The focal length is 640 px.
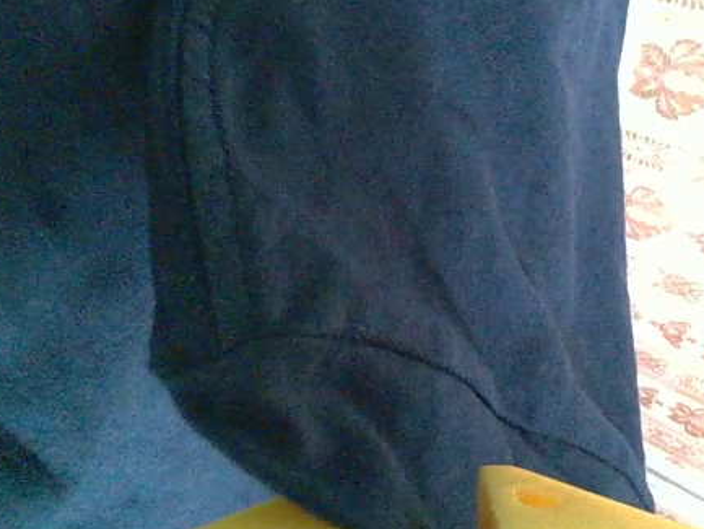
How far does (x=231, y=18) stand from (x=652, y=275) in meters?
0.577

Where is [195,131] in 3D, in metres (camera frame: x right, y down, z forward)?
(-0.021, -0.018, 0.089)

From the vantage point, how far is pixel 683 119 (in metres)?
0.451

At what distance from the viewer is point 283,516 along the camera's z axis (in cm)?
7.6

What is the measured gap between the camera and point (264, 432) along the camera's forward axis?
8.0 centimetres

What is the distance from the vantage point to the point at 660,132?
47.1 centimetres

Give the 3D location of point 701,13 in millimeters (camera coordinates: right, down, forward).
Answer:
(231, -166, 392)

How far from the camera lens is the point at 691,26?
402 mm

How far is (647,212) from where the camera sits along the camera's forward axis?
534 millimetres

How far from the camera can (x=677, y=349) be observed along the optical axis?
2.071 ft

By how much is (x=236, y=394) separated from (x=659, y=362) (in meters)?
0.690

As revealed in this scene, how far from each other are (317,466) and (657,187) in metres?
0.512

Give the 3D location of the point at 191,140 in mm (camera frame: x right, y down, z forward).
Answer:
(-22, -17, 89)

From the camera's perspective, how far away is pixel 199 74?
9.1cm

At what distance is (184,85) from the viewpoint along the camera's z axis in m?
0.090
